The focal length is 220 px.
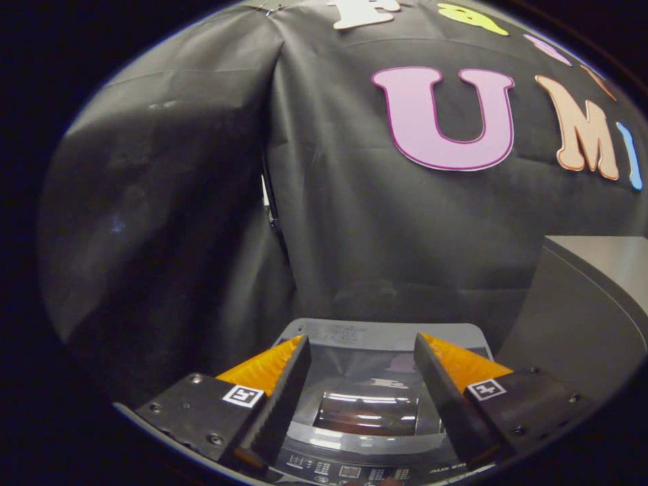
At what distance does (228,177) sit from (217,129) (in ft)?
0.34

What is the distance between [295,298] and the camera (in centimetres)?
51.6

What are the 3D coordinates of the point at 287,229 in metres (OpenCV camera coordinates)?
(-0.074, -0.031, 0.448)

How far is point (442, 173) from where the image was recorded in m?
0.33

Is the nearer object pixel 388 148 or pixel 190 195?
pixel 190 195

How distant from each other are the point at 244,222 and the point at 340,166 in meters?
0.22

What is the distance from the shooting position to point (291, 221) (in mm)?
438

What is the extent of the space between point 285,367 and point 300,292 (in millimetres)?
412

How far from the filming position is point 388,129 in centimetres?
33.5

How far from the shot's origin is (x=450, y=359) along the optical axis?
0.304 feet

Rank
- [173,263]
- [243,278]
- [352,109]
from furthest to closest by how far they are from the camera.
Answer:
[243,278] > [352,109] > [173,263]

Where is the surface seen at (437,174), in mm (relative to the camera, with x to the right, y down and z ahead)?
(192, -141, 331)

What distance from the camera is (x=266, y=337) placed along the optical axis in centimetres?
43.6

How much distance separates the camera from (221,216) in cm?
36.5

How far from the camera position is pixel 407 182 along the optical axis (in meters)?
0.36

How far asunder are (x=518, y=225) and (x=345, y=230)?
34.3cm

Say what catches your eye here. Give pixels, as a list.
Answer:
- small grey washing machine (365, 459)

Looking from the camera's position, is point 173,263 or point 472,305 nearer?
point 173,263
